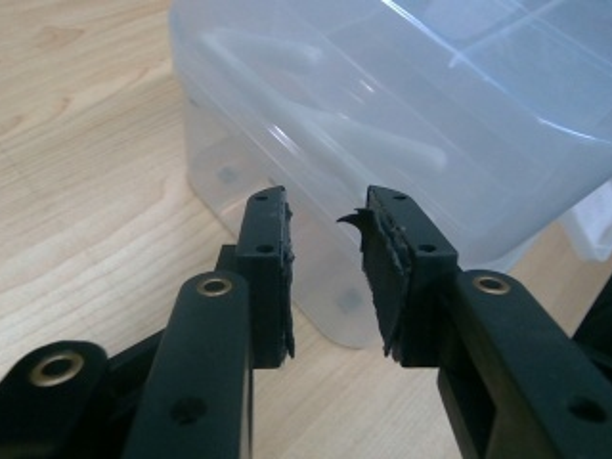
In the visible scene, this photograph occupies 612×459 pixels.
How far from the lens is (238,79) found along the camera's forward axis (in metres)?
0.172

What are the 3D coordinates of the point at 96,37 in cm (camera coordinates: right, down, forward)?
(-16.8, -15.4, 32.8)

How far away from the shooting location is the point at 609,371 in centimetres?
6.5

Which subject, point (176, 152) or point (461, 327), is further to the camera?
point (176, 152)

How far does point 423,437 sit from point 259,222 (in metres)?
0.193

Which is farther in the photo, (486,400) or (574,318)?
(574,318)

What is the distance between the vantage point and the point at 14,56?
30.0cm

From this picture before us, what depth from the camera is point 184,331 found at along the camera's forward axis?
0.208 feet

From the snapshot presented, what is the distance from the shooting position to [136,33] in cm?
33.9

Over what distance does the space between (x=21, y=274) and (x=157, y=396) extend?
0.223 metres

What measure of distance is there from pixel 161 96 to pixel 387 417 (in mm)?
269

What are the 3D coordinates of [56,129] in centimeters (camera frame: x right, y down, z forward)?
(-17.0, -6.8, 27.7)

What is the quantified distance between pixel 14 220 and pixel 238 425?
254 mm

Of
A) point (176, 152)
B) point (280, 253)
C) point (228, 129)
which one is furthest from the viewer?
point (176, 152)

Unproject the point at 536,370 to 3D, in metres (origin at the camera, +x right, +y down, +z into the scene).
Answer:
(0.031, 0.019, 0.056)

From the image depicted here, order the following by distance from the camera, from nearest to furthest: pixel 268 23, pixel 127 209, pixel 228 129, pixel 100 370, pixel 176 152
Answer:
pixel 100 370 < pixel 268 23 < pixel 228 129 < pixel 127 209 < pixel 176 152

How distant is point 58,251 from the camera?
0.775ft

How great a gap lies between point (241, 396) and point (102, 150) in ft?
0.883

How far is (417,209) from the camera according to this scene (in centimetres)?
9.9

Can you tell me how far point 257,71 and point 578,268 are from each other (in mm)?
284

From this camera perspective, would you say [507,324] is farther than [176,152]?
No

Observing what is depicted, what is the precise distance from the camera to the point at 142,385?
6.7 centimetres

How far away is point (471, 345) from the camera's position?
0.069 m
